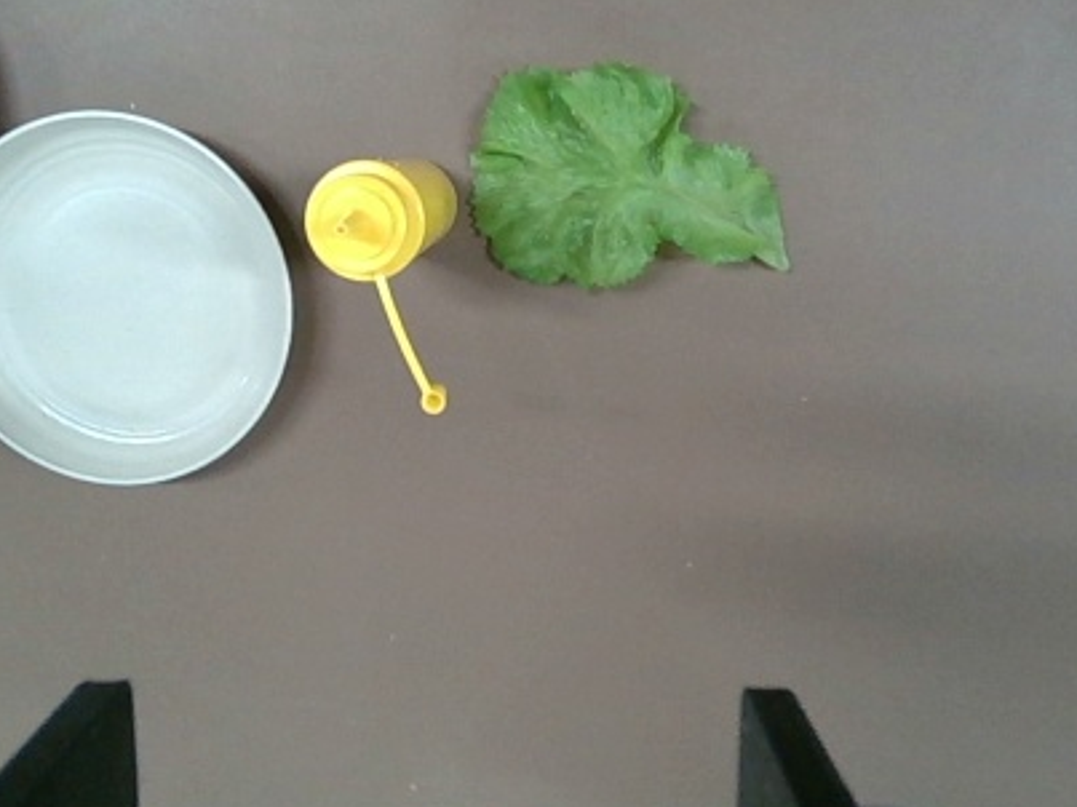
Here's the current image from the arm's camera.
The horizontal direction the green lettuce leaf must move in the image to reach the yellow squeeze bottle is left.
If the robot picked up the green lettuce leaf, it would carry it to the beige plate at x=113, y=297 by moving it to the left in the frame.
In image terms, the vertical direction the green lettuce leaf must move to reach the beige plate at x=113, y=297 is down.
